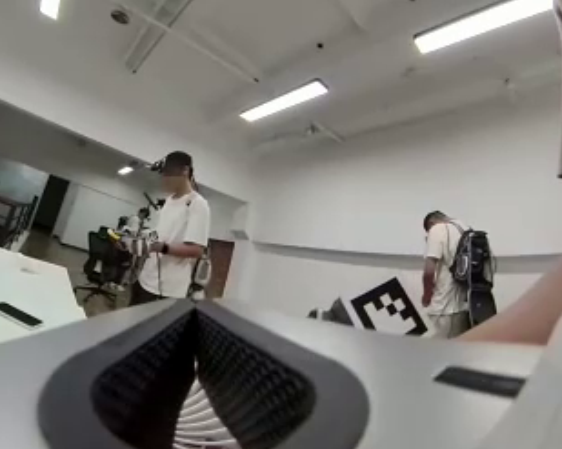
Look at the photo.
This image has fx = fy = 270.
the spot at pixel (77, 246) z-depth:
4.091 m
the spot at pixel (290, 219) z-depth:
4.216 m
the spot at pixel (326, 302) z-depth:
3.617 m
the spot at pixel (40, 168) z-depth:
3.893 m
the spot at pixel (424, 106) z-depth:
2.911 m
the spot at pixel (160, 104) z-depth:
3.440 m
